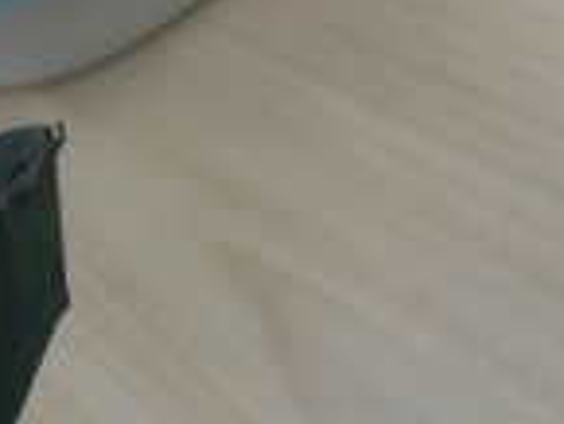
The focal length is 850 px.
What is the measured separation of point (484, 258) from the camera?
0.587 ft

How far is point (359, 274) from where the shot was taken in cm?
18.0

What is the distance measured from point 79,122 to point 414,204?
8.5cm

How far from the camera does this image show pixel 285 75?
0.693 feet

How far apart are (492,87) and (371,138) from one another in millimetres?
32

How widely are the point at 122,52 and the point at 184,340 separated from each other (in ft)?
0.277

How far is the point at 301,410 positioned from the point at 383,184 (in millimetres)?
54

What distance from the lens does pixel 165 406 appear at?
0.556 ft

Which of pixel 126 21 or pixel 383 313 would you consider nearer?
pixel 383 313

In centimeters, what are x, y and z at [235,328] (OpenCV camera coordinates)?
(-1.0, 2.3, 17.7)

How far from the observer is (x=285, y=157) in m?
0.198

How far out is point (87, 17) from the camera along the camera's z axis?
20.1 centimetres

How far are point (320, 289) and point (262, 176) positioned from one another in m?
0.032

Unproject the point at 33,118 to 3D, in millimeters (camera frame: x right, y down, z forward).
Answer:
(-63, -24, 213)

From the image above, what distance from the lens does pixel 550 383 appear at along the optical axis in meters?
0.164

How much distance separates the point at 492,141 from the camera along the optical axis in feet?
0.637

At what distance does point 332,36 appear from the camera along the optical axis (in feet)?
0.710

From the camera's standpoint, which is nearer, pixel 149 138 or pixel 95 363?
pixel 95 363

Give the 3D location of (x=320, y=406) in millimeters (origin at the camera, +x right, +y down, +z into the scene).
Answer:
(7, 37, 166)

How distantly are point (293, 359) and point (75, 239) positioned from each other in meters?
0.058
